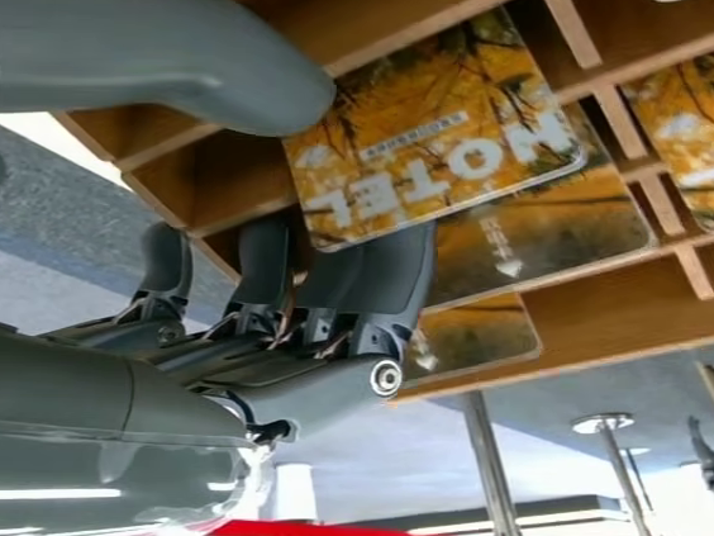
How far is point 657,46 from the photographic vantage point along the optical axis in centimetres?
9.8

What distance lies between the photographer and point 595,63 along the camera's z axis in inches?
3.97

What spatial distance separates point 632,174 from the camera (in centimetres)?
10.5

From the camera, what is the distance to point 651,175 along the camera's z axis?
0.104m
